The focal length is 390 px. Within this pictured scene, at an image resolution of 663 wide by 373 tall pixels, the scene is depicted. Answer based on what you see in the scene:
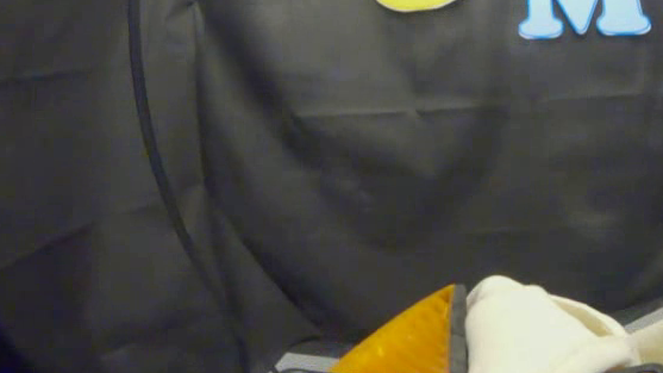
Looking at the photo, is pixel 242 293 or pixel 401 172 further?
pixel 242 293

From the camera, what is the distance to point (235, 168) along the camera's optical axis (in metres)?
0.998

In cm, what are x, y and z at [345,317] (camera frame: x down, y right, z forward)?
(45.0, 1.0, 110.2)

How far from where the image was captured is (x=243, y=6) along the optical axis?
0.879 metres

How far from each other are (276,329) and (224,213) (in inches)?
17.48

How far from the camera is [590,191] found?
73.4cm

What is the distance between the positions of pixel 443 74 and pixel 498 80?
0.125 metres

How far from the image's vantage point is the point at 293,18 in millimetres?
864

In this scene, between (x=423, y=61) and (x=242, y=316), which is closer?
(x=423, y=61)

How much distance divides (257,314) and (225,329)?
12.4cm

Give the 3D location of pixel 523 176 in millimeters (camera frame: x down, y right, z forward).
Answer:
(-12, 425, 777)

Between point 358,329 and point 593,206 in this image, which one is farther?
point 358,329

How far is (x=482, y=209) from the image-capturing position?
0.831 meters

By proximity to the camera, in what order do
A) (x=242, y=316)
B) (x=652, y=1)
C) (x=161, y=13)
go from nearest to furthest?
(x=652, y=1) < (x=161, y=13) < (x=242, y=316)

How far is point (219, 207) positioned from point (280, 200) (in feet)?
0.676

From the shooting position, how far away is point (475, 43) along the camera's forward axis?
734 millimetres

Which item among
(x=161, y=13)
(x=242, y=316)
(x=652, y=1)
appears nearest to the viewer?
(x=652, y=1)

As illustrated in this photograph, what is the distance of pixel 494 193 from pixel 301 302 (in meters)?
0.682

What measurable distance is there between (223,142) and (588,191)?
3.020ft

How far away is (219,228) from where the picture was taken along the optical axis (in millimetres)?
1056

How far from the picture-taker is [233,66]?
37.12 inches

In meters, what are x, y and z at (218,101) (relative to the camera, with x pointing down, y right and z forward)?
(-0.228, -0.311, 0.965)

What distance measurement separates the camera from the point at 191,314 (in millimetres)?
962
